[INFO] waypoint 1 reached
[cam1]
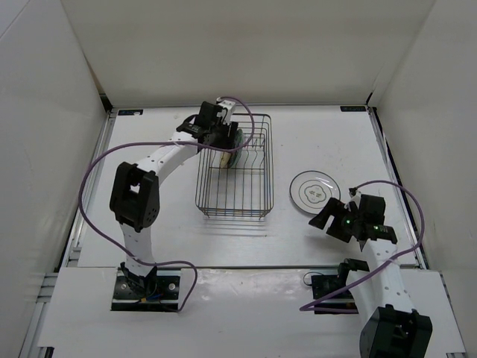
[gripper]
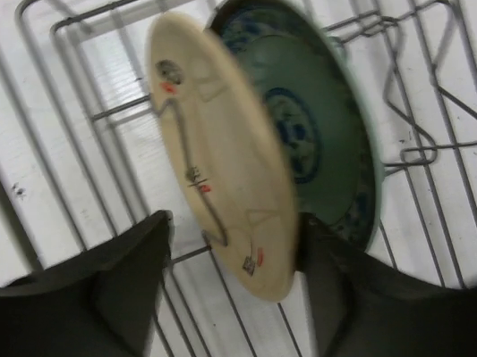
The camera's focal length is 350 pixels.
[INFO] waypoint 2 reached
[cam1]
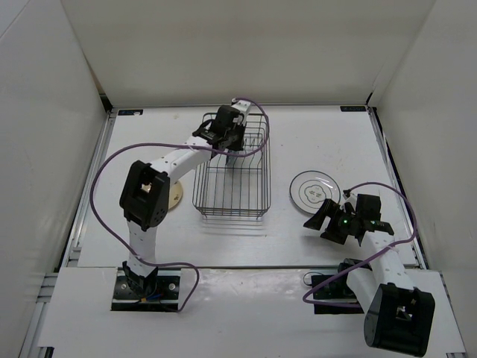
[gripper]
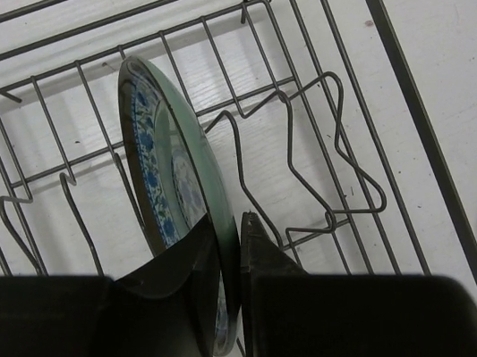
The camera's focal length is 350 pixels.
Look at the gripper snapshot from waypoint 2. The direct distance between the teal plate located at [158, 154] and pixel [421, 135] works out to 210 mm.
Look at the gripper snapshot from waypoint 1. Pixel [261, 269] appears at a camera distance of 165 mm.
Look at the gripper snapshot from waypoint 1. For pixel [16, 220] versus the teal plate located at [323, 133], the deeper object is pixel [16, 220].
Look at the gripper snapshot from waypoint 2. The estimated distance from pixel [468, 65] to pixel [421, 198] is 118 mm.
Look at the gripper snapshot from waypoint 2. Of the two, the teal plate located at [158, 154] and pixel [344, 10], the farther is pixel [344, 10].
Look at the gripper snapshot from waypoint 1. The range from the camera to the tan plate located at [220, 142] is 156 mm.
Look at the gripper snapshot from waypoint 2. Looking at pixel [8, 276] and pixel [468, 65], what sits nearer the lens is pixel [8, 276].
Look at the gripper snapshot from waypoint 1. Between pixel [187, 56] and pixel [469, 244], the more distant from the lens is pixel [469, 244].
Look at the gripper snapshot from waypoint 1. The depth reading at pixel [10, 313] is 50 mm.
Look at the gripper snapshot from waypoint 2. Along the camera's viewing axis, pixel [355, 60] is 275 mm out.
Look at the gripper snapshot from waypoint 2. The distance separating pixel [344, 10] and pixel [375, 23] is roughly 27 mm.
